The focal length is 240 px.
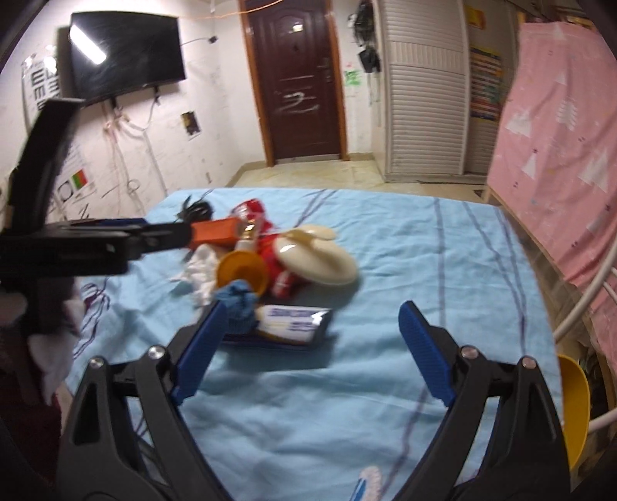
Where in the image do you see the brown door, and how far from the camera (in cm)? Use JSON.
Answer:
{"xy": [299, 80], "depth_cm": 198.1}

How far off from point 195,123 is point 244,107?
2.567ft

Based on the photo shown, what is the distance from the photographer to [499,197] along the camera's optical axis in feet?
3.846

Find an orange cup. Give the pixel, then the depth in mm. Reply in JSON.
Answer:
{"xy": [241, 271], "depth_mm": 180}

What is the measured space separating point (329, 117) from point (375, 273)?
2.403m

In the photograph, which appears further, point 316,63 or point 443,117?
point 316,63

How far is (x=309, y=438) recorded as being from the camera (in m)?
0.104

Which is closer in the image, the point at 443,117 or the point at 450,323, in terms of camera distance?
the point at 450,323

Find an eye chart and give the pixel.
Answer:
(40, 83)

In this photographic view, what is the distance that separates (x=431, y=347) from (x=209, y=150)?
212.6 cm

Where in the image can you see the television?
[123,58]

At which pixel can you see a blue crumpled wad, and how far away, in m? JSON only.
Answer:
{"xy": [239, 298], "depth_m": 0.141}

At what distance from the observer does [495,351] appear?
125mm

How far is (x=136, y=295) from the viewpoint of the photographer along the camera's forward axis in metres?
0.207

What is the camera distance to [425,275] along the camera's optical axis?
198 mm

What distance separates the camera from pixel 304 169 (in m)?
2.370

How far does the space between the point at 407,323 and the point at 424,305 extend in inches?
3.51

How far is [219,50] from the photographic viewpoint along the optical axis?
5.502 ft

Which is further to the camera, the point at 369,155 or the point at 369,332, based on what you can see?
the point at 369,155

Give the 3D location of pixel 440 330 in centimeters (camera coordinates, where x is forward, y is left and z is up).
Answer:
(8.2, -5.2, -3.6)

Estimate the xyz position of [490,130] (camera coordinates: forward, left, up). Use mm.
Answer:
(1527, -1622, 1024)

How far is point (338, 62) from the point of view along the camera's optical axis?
5.881ft
